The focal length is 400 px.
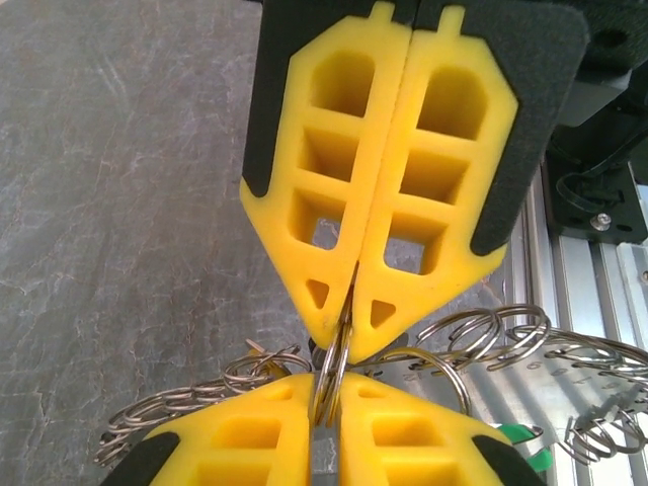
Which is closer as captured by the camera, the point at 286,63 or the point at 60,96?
the point at 286,63

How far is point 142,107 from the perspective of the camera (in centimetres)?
42.4

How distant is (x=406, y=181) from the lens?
0.08 m

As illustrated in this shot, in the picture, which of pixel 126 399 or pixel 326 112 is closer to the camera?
pixel 326 112

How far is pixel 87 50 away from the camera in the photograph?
0.50 m

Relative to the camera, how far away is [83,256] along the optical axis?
31.0 cm

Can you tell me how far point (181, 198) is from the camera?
344mm

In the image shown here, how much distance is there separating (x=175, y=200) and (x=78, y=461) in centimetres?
20.0

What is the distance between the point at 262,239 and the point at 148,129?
1.244 feet

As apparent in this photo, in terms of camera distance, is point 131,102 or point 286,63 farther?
point 131,102

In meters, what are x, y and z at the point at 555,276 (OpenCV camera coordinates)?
(0.175, 0.024, 0.293)

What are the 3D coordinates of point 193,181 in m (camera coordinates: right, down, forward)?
(-0.112, -0.056, 0.356)

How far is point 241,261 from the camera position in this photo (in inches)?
11.97

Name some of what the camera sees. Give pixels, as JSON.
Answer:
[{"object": "keyring", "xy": [486, 338]}, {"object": "green-headed key", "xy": [521, 436]}]

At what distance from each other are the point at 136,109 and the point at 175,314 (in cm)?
25.7

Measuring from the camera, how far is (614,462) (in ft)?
0.72

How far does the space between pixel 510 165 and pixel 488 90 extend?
1.3 centimetres

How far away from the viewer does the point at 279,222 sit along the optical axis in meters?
0.08
